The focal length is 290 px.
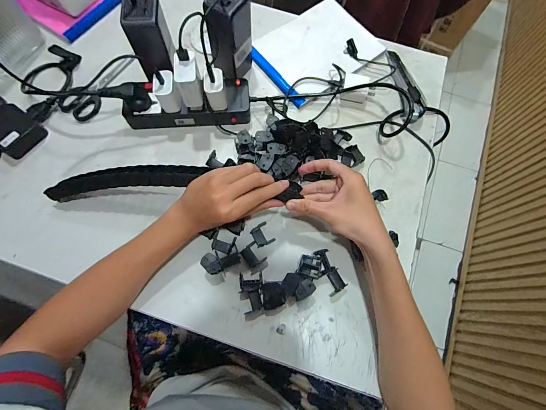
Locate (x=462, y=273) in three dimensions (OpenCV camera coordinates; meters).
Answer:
(0.834, 0.300, 1.270)

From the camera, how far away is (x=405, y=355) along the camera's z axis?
1.108 feet

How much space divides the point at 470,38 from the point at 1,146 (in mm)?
2404

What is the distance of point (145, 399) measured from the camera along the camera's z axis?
0.529 metres

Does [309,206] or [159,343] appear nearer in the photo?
[309,206]

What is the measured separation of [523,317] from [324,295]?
93.9 cm

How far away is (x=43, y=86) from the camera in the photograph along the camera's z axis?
20.91 inches

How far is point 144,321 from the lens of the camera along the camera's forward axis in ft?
1.957

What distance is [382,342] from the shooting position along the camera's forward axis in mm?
365

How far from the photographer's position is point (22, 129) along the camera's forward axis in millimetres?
462

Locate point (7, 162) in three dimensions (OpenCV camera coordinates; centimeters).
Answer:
(-43.0, -6.8, 46.8)

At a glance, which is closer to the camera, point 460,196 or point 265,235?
point 265,235

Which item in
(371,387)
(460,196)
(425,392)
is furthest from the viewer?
(460,196)

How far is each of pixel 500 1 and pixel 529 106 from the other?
113.7 cm

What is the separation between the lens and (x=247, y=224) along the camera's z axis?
443 millimetres

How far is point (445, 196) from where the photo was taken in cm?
139.7

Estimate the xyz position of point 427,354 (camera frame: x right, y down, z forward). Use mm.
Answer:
(175, 170, 328)

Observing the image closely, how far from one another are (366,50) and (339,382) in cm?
56.4

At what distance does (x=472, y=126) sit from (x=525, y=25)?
2.404 ft

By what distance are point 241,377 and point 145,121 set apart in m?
0.515

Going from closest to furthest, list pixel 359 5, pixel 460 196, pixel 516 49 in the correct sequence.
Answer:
pixel 359 5 < pixel 460 196 < pixel 516 49

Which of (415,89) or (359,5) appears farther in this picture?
(359,5)

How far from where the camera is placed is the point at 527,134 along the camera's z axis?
4.034 ft
